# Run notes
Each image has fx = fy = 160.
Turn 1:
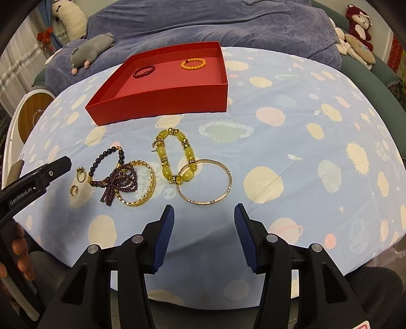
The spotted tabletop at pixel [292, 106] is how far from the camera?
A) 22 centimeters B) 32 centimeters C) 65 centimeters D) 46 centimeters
A
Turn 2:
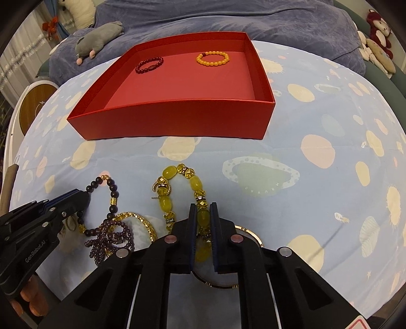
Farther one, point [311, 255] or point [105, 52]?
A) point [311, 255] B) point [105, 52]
B
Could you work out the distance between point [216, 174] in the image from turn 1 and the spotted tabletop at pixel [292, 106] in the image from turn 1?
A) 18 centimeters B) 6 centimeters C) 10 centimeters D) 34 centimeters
A
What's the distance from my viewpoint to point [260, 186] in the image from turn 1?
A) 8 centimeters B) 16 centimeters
B
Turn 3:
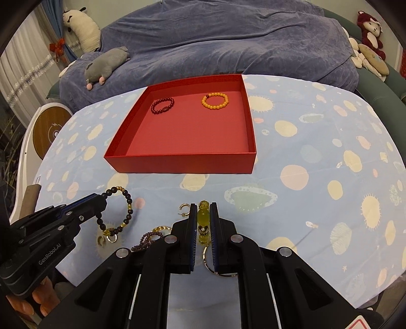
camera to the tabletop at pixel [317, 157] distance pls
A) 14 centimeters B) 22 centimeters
B
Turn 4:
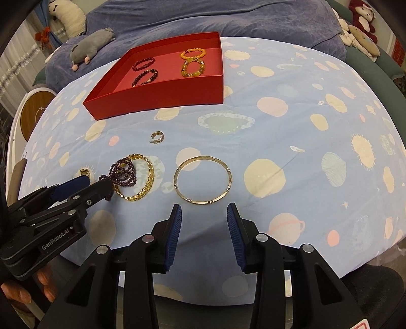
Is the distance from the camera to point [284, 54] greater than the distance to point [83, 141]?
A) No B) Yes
B
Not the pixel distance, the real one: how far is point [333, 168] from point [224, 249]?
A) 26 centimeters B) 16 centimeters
B
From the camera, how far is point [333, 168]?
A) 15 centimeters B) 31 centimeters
A
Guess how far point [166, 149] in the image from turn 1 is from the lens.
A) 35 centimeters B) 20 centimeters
B
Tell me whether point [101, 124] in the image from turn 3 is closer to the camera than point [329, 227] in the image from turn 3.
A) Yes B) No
B
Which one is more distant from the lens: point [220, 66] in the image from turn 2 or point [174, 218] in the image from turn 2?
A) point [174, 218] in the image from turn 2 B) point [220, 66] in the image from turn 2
B
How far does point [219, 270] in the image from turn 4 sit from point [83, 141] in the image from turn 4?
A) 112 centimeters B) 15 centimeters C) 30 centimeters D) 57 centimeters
C
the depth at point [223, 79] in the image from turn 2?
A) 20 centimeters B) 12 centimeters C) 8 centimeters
A
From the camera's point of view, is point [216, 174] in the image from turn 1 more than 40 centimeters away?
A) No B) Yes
A
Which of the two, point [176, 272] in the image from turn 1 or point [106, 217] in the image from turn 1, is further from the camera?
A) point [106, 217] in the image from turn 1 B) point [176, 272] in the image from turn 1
A
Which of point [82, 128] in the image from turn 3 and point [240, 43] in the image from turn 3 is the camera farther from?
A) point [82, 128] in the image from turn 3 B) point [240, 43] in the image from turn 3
B
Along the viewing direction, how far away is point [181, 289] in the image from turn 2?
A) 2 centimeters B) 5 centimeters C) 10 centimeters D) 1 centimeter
C
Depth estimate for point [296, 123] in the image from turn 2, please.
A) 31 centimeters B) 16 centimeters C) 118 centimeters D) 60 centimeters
B
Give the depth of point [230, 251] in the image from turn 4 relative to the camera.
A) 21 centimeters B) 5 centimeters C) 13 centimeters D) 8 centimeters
C
